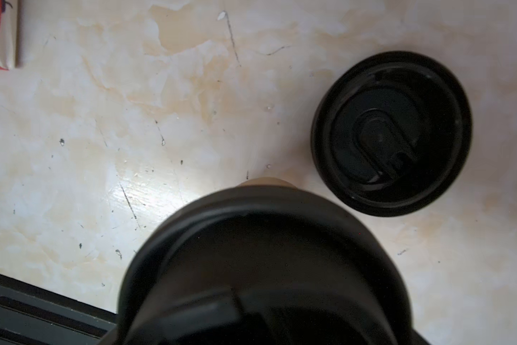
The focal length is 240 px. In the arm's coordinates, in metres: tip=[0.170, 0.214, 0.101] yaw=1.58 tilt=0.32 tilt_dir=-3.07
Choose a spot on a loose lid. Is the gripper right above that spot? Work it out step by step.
Loose lid: at (391, 134)
Going straight down, the gripper lands at: (265, 230)
Offset right in the picture ≈ 0.084 m
Offset up in the picture ≈ 0.070 m
Picture right, in the arm's axes = (cos(yaw), sin(yaw)) = (cos(1.58), sin(1.58)) = (-0.009, 1.000)
Picture up, in the arm's axes = (-sin(yaw), cos(yaw)) = (-1.000, -0.009)
Move = offset right × picture right + offset up × picture up = 0.084 × (-0.009, 1.000) + 0.070 × (-1.000, -0.009) = (-0.071, 0.083) m
Target = tip + move = (0.170, 0.214) + (-0.071, 0.083) = (0.099, 0.297) m
Length of the move = √((-0.071)² + 0.083²) = 0.109 m
Lined up (within 0.02 m)? 0.109 ≥ 0.02, so no
